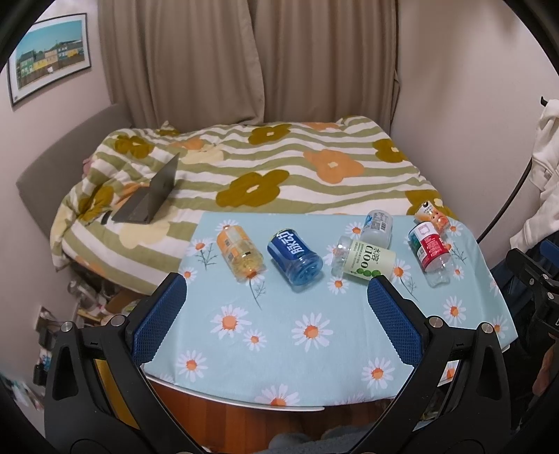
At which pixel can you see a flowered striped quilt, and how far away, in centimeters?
<280, 168>, 93 cm
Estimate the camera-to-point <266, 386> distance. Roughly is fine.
Approx. 24 cm.
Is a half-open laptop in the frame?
Yep.
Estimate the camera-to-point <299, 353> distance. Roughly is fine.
Approx. 28 cm.
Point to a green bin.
I don't see a green bin.
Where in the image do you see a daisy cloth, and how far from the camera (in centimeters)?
<280, 335>, 30 cm
